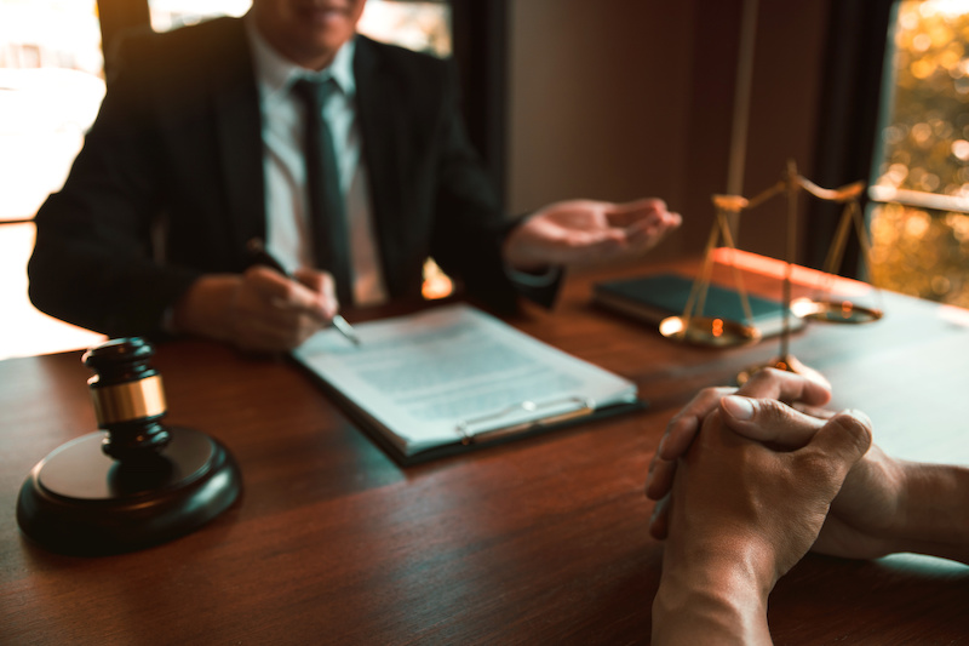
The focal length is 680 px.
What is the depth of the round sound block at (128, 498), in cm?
62.2
